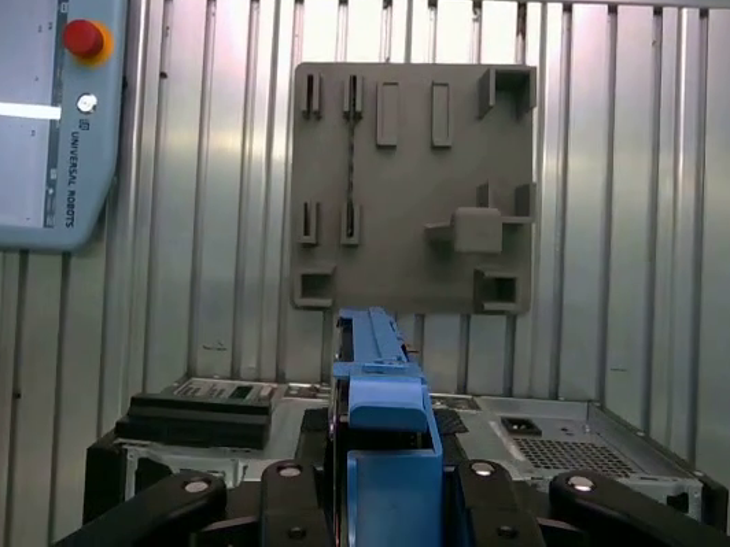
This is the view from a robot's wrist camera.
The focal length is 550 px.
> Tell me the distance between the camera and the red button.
43.1 cm
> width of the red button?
3.0 cm
